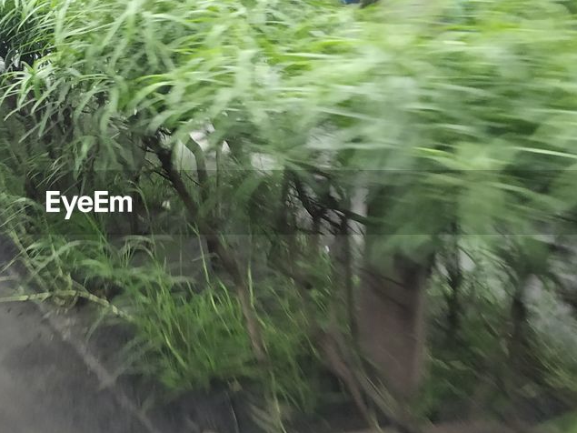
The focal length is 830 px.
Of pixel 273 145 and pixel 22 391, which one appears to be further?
pixel 22 391

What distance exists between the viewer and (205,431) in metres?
2.72

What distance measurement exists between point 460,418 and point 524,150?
1.32 meters

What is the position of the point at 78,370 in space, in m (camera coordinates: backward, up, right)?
(-3.12, -0.59, -0.80)

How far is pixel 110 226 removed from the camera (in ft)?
12.3

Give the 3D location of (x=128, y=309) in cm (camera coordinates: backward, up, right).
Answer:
(-336, -38, -65)

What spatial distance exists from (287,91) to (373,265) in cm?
60

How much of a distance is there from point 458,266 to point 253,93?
0.73 metres

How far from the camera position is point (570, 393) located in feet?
6.65

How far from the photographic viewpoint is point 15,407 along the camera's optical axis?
114 inches

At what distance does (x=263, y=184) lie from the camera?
2.13 m

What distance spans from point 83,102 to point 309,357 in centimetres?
115

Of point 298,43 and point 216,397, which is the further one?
point 216,397

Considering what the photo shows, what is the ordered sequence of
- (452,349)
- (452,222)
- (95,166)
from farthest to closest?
(95,166), (452,349), (452,222)

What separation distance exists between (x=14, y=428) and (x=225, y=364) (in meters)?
0.76

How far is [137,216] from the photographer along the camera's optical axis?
11.9 ft

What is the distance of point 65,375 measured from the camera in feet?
10.1

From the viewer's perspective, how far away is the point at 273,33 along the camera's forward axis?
223 cm

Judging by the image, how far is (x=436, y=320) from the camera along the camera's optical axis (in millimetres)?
2551

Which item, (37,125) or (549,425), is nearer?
(549,425)

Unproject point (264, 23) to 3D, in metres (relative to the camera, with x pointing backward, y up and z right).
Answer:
(-2.30, 0.53, -0.07)

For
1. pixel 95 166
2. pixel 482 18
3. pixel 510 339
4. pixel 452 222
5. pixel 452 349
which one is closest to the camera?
pixel 452 222

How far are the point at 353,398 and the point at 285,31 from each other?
116 cm
